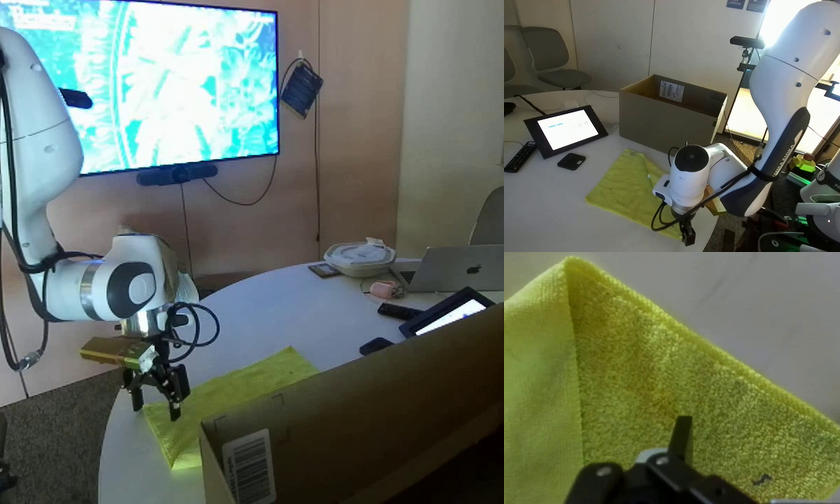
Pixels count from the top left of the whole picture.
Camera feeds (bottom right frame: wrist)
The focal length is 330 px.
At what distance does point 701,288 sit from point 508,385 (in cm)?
10.7

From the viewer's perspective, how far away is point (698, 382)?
0.163 m

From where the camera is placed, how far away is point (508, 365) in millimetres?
174

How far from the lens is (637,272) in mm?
167

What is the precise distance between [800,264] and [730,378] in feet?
0.208

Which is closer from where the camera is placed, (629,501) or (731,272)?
(629,501)

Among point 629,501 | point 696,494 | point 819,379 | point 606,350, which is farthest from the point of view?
point 606,350

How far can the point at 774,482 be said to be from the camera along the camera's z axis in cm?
16.2

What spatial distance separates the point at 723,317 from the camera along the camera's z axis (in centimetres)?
15.9

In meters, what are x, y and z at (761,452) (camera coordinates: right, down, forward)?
(0.045, 0.038, 0.161)

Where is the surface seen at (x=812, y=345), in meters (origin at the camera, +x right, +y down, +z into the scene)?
(0.068, -0.016, 0.150)

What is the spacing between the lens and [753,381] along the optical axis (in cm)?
15.7

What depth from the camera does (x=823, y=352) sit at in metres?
0.149

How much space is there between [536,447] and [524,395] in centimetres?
2.9

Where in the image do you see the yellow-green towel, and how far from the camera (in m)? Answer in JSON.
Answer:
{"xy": [633, 399], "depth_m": 0.174}

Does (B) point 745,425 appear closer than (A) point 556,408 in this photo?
Yes

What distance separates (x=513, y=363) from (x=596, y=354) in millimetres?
39

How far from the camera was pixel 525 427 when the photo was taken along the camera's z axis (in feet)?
0.599
